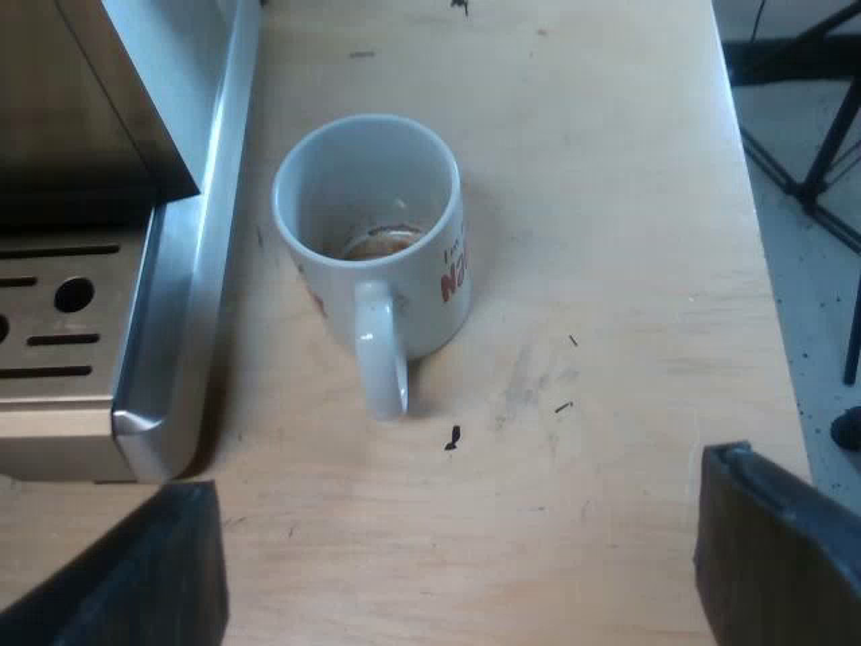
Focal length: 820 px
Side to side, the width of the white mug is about 7.6 centimeters.
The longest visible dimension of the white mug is 12.0 centimeters.
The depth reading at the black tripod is 141.5 centimeters.
